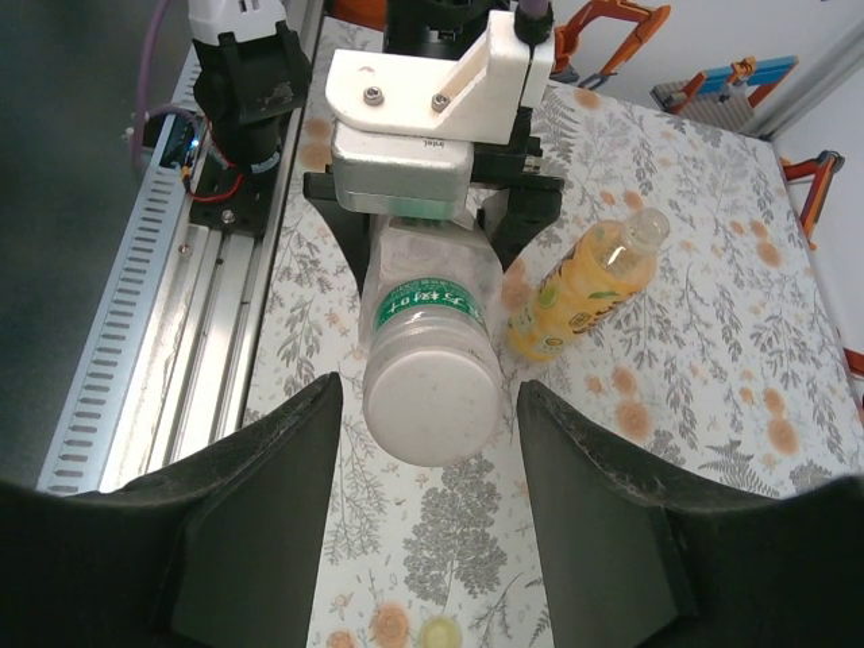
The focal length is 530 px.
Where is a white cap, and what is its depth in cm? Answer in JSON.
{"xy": [429, 405], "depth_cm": 14.6}
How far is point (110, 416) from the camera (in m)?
0.415
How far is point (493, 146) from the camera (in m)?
0.160
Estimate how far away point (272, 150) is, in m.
0.524
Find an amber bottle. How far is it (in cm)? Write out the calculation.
Position in the image: (587, 286)
Opposite edges: (563, 259), (616, 307)
Apparent size = √((616 − 563)² + (307 − 259)²) = 72 px
Physical size ≈ 5.6 cm
Distance from the camera = focal length × physical size ÷ apparent size = 530 × 5.6 ÷ 72 = 41.2 cm
